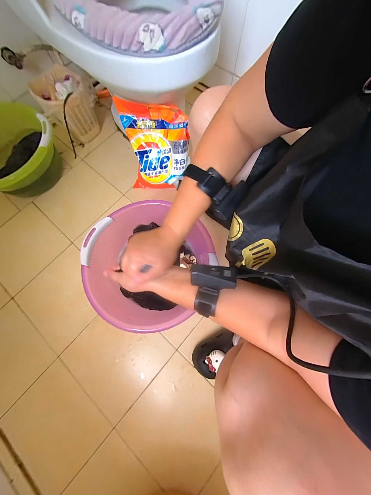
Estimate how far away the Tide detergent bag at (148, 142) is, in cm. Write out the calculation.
Edges: (150, 104), (150, 188)
Real size: about 32.0 cm
Apparent size = 188 - 104 = 84 px
Focal length: about 170 px
Distance from the camera = focal length * real size / apparent size = 170 * 32.0 / 84 = 64.8 cm
